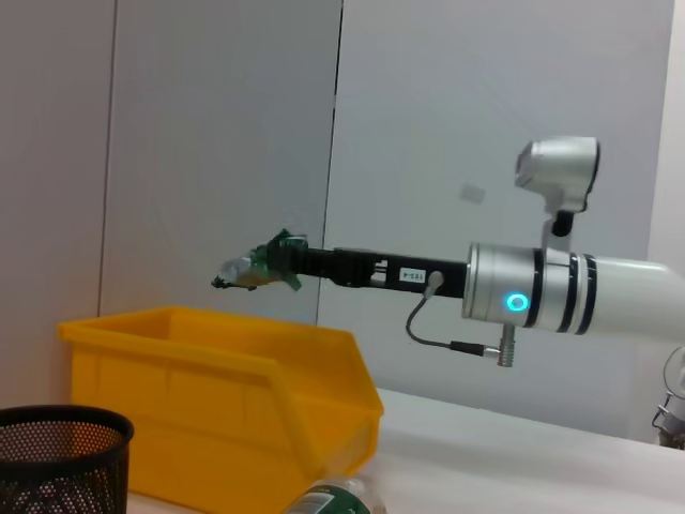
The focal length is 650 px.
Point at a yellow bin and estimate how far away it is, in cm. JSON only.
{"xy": [248, 409], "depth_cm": 43.9}
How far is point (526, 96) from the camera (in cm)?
79.5
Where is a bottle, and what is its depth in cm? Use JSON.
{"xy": [338, 495], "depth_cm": 37.2}
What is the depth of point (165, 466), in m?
0.473
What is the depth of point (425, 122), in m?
0.839
